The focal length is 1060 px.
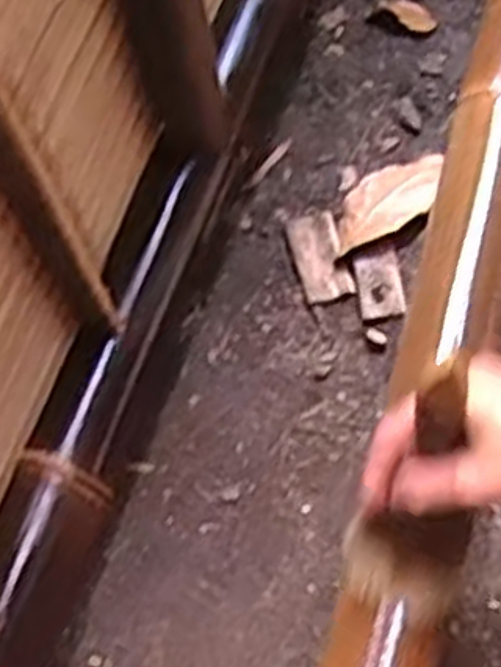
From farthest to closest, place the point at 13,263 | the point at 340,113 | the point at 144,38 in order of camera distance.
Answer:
the point at 340,113 → the point at 144,38 → the point at 13,263

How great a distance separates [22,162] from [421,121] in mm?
416

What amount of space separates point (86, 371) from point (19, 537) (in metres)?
0.11

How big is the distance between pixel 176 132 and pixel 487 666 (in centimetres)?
40.1

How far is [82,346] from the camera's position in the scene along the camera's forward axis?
67.5 cm

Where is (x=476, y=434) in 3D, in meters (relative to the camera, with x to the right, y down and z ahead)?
(0.110, 0.049, 0.509)

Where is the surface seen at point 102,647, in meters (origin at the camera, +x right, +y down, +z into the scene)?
(-0.091, 0.197, 0.691)

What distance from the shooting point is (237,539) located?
0.70 m

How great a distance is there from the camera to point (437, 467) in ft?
1.70

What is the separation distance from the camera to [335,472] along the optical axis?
722mm

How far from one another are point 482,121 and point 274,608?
0.36 metres

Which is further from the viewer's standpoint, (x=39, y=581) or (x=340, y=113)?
(x=340, y=113)

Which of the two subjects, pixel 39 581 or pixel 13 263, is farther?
pixel 39 581

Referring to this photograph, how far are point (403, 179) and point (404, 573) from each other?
322 mm

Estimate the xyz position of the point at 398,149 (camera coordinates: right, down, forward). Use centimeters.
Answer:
(11.9, -14.8, 83.5)

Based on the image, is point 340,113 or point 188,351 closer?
point 188,351

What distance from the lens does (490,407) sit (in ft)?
1.68

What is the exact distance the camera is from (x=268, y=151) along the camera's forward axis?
83.7 centimetres

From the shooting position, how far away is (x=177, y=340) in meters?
0.76

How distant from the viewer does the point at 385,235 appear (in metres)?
0.78

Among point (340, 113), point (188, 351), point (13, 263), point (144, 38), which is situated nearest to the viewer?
point (13, 263)

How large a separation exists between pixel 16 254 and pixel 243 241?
24.5 cm

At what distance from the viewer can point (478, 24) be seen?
0.85m
